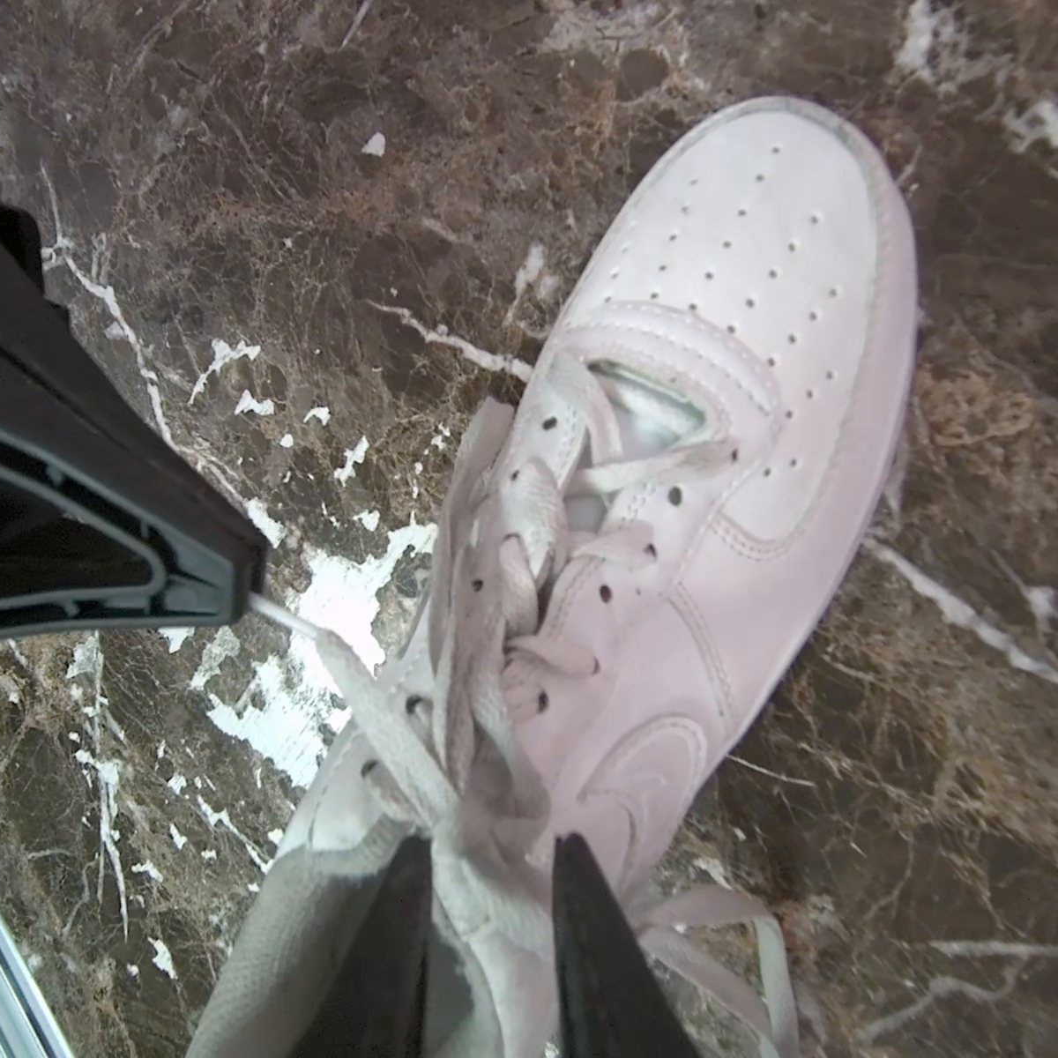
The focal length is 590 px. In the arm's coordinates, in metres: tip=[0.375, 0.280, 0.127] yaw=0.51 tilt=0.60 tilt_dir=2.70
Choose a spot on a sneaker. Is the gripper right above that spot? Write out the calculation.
Sneaker: at (655, 512)
Going straight down, the gripper lands at: (536, 795)
Offset right in the picture ≈ 0.022 m
Offset up in the picture ≈ 0.055 m
Picture right, in the arm's axes = (cos(yaw), sin(yaw)) = (cos(0.51), sin(0.51)) = (0.873, 0.488)
Picture up, in the arm's axes = (-sin(yaw), cos(yaw)) = (-0.488, 0.873)
Move = offset right · picture right + offset up · picture up = 0.022 · (0.873, 0.488) + 0.055 · (-0.488, 0.873) = (-0.008, 0.059) m
Target = tip + move = (0.375, 0.280) + (-0.008, 0.059) = (0.367, 0.339) m
Distance to move = √((-0.008)² + 0.059²) = 0.060 m
Lined up (within 0.02 m)? 0.060 ≥ 0.02, so no
